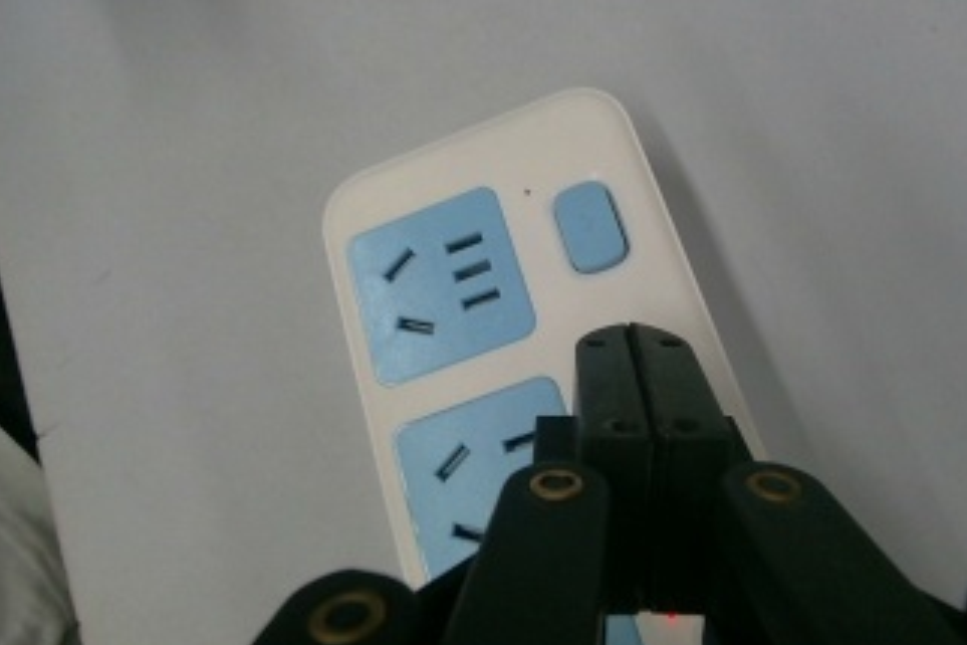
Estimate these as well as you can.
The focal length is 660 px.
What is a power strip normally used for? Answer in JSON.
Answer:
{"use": "powering several electrical devices from one outlet"}
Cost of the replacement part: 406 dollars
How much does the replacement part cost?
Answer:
The replacement part costs 406 dollars.
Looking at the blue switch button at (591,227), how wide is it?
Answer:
1.2 cm
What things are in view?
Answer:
power strip, black gripper, pale grey surface
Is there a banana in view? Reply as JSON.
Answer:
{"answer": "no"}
